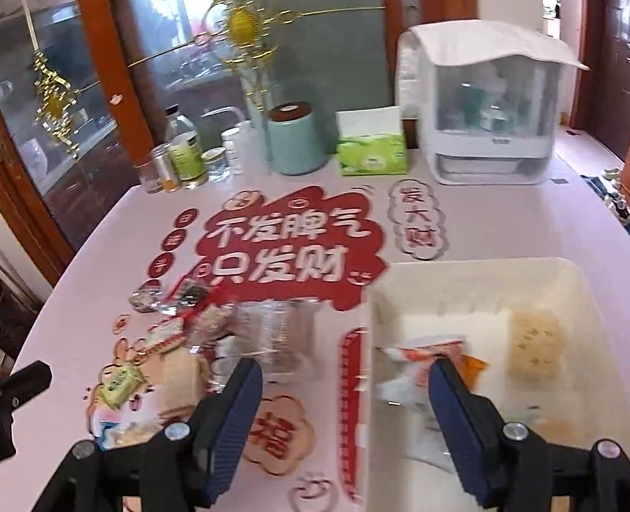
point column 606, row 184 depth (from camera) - 1595 mm.
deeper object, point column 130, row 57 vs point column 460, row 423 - Point column 130, row 57.
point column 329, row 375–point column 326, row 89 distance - 595 mm.
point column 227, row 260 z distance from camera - 536 mm.
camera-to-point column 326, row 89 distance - 687 mm.
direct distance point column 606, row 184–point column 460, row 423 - 2464 mm.
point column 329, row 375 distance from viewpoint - 360 mm.
